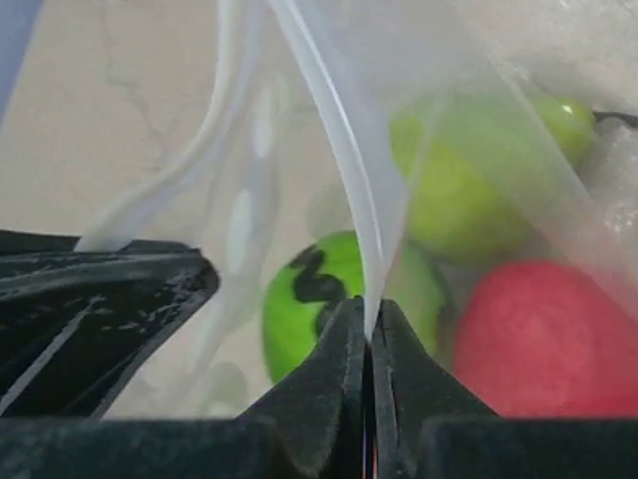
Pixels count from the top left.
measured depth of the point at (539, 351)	24 centimetres
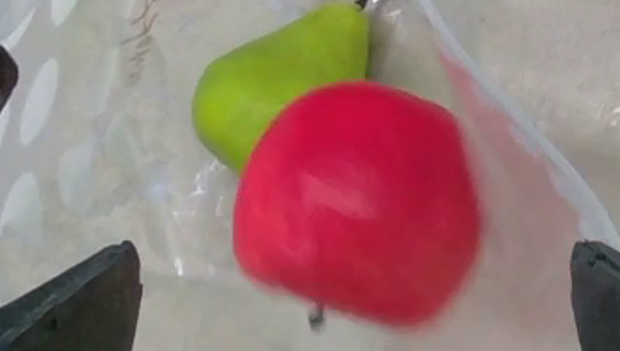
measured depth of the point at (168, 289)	42 centimetres
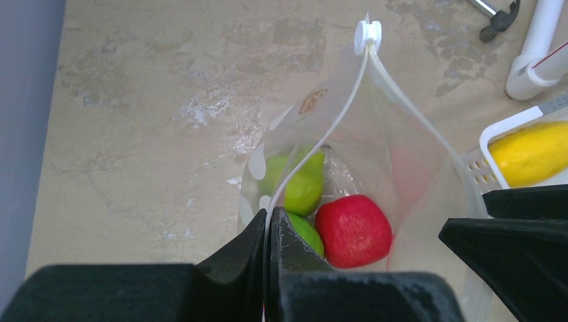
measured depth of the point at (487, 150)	26 centimetres
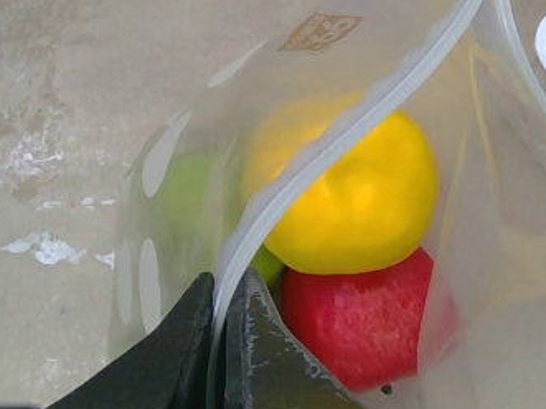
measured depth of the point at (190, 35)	39 centimetres
